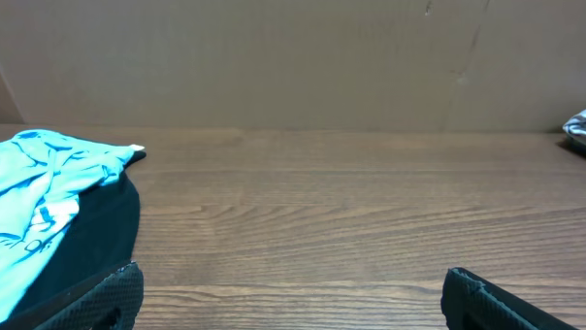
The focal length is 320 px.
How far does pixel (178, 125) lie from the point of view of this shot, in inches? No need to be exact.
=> Its depth is about 24 in.
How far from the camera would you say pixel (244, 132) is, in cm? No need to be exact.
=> Roughly 60 cm.
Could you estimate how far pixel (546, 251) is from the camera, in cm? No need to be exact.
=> About 35 cm from the camera.
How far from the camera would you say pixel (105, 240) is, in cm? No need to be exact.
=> Approximately 33 cm.
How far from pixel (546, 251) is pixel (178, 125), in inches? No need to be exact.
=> Roughly 23 in.
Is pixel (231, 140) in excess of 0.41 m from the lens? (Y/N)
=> Y.
